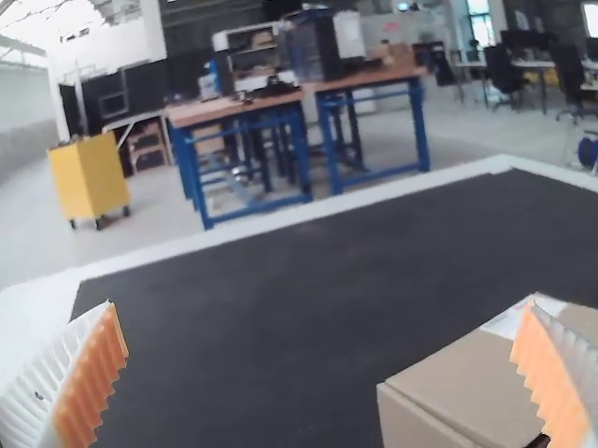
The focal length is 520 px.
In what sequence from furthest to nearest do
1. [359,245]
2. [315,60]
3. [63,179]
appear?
[63,179]
[315,60]
[359,245]

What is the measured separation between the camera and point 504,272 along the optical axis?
2.181 feet

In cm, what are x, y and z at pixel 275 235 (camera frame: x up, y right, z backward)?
(-0.4, -8.9, -97.8)

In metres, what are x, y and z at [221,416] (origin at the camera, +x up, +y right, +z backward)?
(-0.179, -0.098, -0.467)

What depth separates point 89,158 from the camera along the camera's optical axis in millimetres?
4770

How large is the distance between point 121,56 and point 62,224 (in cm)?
329.1

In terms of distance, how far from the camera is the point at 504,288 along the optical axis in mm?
619

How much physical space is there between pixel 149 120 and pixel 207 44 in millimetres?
1491

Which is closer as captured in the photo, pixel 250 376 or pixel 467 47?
pixel 250 376

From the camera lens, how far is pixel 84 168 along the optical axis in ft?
15.51

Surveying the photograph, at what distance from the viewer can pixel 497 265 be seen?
68.7 cm

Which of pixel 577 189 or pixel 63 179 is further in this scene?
pixel 63 179

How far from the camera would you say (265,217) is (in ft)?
3.63

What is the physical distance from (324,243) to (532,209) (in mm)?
385

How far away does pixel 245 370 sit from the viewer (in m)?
0.54

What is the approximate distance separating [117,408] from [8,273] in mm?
4452

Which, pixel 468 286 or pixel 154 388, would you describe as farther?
pixel 468 286

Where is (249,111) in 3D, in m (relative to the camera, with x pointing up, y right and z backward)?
(0.862, -0.512, -3.540)

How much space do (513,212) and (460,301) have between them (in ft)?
1.11

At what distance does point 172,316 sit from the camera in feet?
2.31

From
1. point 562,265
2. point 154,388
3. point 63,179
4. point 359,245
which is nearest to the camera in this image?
point 154,388

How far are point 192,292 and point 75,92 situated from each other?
7.69m

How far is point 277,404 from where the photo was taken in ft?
1.56
